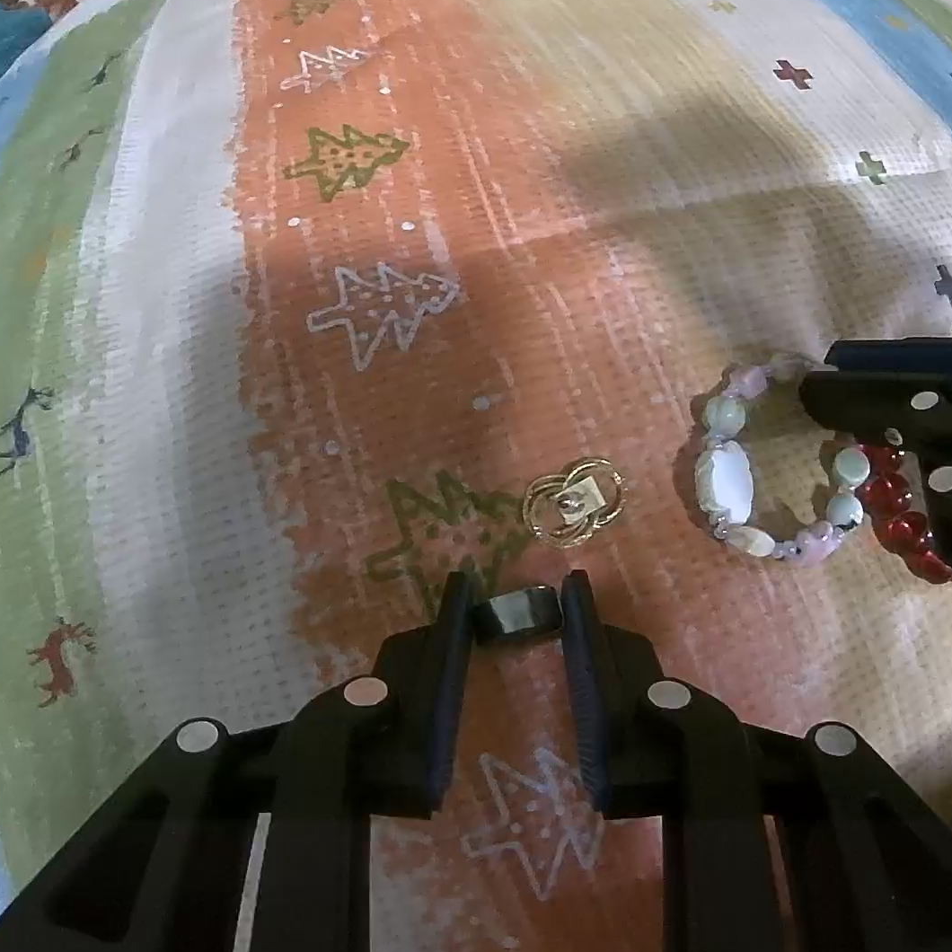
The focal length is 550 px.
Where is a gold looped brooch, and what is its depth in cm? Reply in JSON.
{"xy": [576, 503], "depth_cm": 12.9}
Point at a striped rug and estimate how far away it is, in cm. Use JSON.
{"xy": [363, 162], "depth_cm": 16.1}
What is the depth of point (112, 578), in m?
0.125
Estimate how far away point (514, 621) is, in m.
0.109
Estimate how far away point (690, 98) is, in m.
0.169
